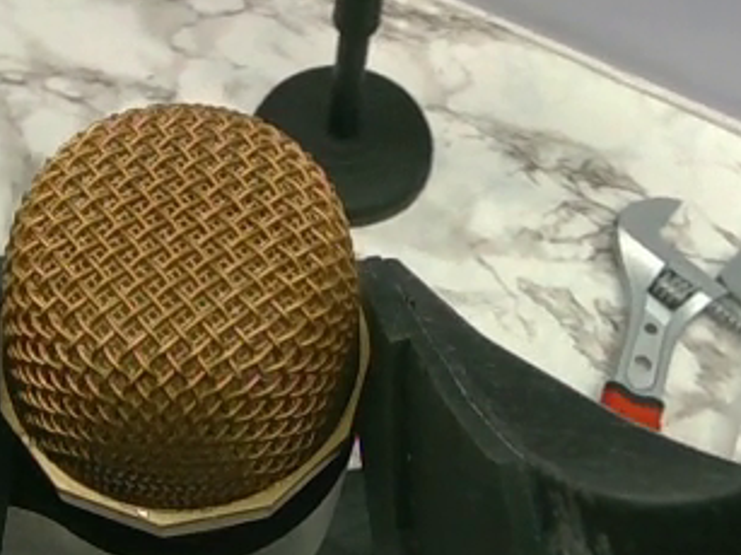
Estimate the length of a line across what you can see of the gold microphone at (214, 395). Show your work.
Actual size ~ 4.4 cm
Edge pixels: (1, 395), (358, 395)
Size in the image = 358 - 1 = 357 px
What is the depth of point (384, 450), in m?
0.123
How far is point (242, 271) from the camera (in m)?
0.105
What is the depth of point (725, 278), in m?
0.504
